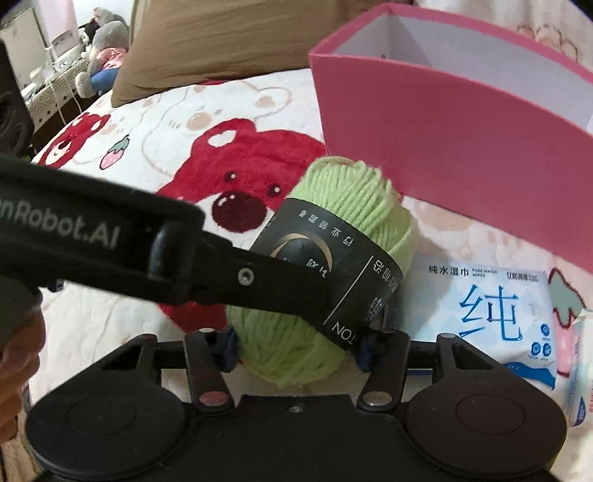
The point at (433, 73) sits 10.5 centimetres from the camera.
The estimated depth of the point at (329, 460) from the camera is 4.1 centimetres.
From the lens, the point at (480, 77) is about 21.8 centimetres away.
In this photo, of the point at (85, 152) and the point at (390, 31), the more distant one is the point at (85, 152).
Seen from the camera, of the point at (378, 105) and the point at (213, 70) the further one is the point at (213, 70).
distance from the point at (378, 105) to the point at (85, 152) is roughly 52.1 centimetres
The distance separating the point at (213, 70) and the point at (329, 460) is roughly 49.2 centimetres.
